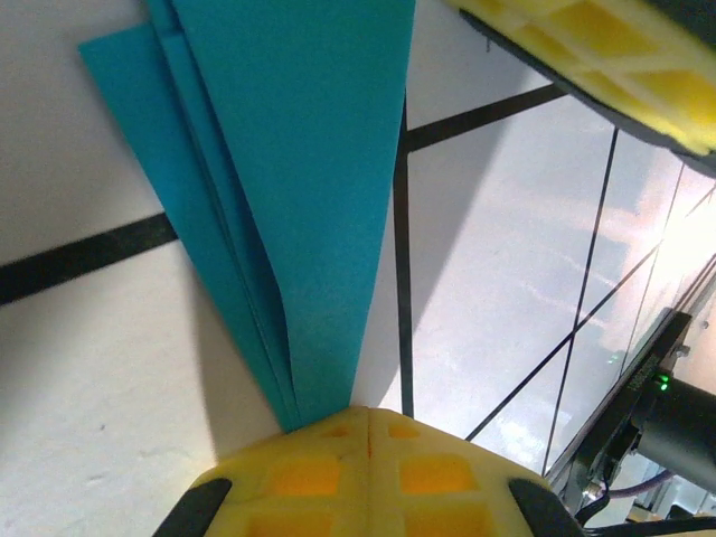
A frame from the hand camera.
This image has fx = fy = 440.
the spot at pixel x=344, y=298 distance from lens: 0.073m.
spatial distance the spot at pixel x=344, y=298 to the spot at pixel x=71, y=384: 0.039m.
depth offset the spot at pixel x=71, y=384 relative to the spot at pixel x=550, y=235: -0.080m.
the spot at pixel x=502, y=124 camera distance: 0.094m.
